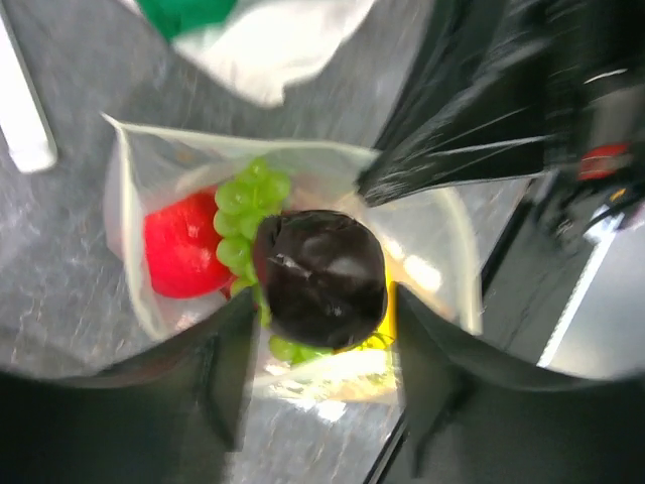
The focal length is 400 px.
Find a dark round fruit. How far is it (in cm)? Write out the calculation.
Location: (320, 278)
Endpoints: (315, 209), (325, 348)
Size in pixels = √((325 - 315)² + (348 - 209)²) = 139 px
Actual size ≈ 5.3 cm
Depth = focal length · actual size / size in pixels = 400 · 5.3 / 139 = 15.3 cm
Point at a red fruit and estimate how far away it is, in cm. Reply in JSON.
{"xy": [181, 247], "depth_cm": 22.8}
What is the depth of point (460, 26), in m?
0.119
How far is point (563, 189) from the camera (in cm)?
48.8
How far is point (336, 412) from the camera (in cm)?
42.3
